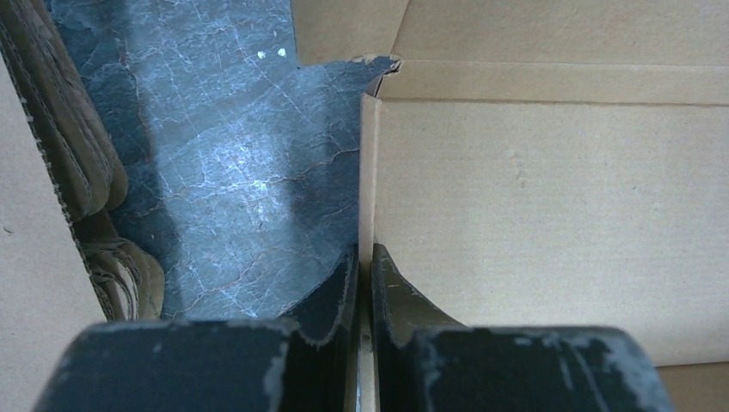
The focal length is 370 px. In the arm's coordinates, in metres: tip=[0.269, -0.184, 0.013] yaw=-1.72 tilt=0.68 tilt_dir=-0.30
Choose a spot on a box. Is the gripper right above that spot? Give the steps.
Box: pixel (545, 152)
Going straight down, the gripper lands at: (364, 250)
Error right in the image ≈ 0.074 m
Error up in the image ≈ 0.039 m
Image right, in the arm's axes = (cos(yaw), sin(yaw)) = (cos(-1.72), sin(-1.72)) = (-0.149, -0.989)
Image up, in the arm's axes = (-sin(yaw), cos(yaw)) = (0.989, -0.149)
Move = error right * image right + error up * image up = 0.074 * (-0.149, -0.989) + 0.039 * (0.989, -0.149) = (0.028, -0.079) m
Target = tip + move = (0.269, -0.184) + (0.028, -0.079) = (0.297, -0.263) m
Distance to move = sqrt(0.028^2 + (-0.079)^2) = 0.084 m
Lined up (within 0.02 m)? 0.084 >= 0.02, so no
